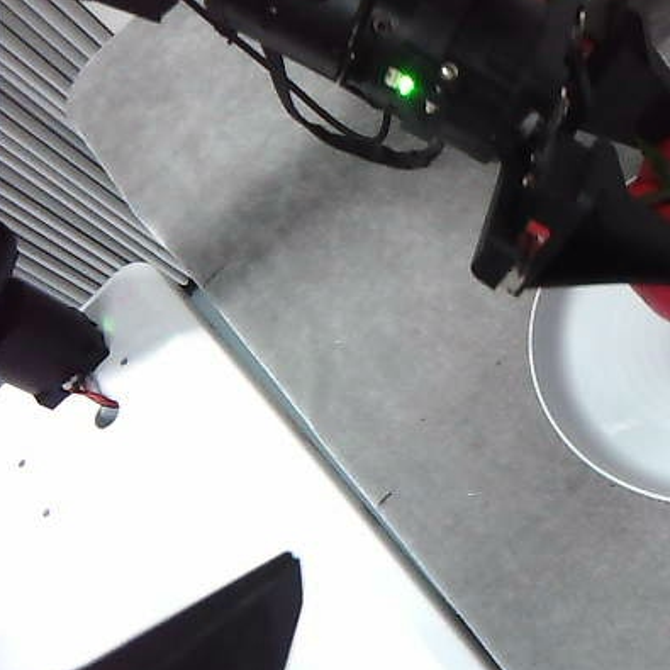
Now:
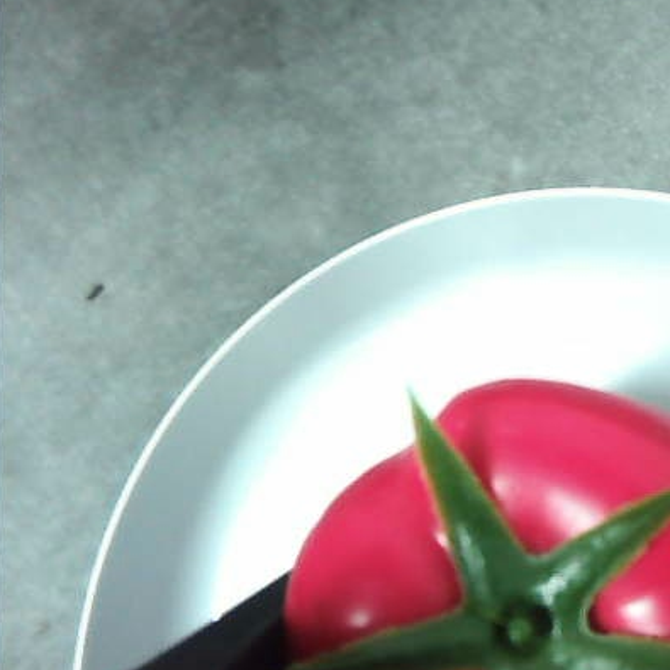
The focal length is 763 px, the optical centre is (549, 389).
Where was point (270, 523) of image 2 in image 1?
[591, 299]
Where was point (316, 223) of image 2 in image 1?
hidden
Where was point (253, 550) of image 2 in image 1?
[586, 310]
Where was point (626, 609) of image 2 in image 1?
out of view
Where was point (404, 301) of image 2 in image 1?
hidden
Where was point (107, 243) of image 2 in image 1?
hidden
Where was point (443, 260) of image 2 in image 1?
hidden
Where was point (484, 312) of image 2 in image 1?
out of view
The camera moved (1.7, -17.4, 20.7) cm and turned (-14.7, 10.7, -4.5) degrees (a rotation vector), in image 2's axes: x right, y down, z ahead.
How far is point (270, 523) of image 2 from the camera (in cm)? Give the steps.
In image 1: (591, 299)
Lens distortion: small
Without the rotation = (591, 299) rotated by (14.7, -10.7, 4.5) degrees = (461, 86)
Disparity in y = 86 − 523 = -437 px
Pixels from centre = 86 − 389 = -303 px
Depth = (focal length × move down − pixels from centre × move ahead) ÷ disparity = (763 × (-17.4) − (-303) × 20.7) ÷ (-437) = (-13276.2 − (-6272.1)) ÷ (-437) = -7004.1 ÷ (-437) = 16.0 cm
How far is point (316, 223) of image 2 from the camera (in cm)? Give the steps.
In image 1: hidden, so can't triangulate
Depth ≈ 17.6 cm
